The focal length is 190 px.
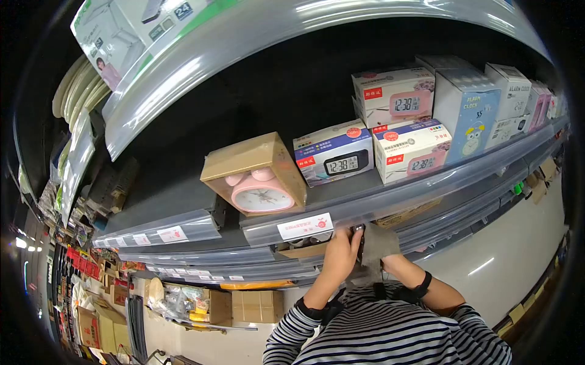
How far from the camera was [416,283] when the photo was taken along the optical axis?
0.290 metres

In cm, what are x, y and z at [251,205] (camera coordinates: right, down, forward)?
(-7.0, 4.1, 32.9)

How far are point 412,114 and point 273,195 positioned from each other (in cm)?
27.0

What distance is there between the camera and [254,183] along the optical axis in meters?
0.278

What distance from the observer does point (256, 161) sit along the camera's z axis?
0.748 ft

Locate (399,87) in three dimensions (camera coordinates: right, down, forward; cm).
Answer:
(14.9, -13.0, 20.1)

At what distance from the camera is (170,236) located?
33.7 centimetres

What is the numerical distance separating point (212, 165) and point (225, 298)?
154.2cm

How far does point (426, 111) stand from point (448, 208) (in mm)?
426

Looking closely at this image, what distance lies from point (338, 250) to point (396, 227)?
263 millimetres

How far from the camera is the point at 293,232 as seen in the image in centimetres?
33.2

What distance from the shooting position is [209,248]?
1.756 ft

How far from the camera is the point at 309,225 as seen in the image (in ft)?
1.055

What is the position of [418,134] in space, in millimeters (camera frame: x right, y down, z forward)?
(189, -71, 223)

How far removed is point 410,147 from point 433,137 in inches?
1.80

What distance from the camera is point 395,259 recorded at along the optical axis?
31.5 centimetres

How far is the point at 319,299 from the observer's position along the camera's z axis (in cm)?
32.7
